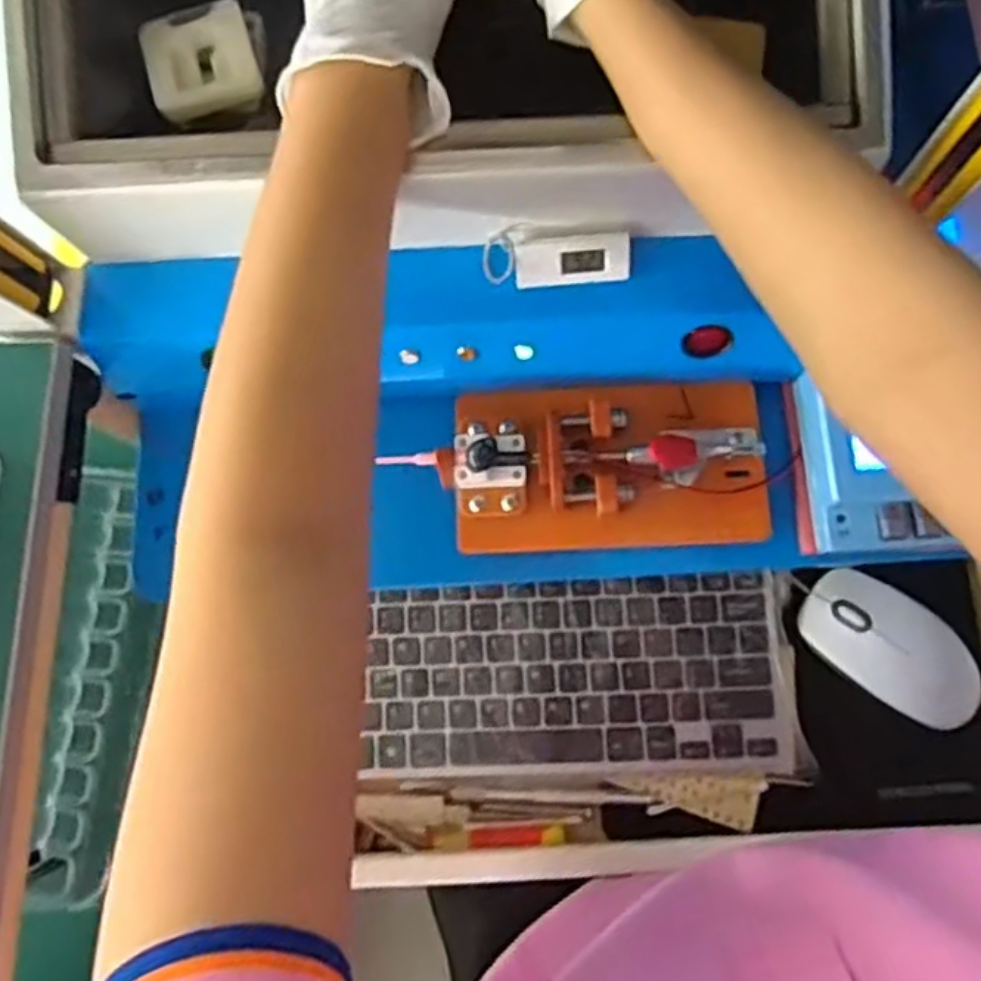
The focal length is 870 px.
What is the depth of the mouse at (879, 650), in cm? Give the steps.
Endpoints: (809, 589), (980, 708)
True span ≈ 12.2 cm
Apparent span = √((980 − 809)² + (708 − 589)²) = 208 px
Depth = focal length × true span / apparent span = 870 × 12.2 / 208 = 51.0 cm
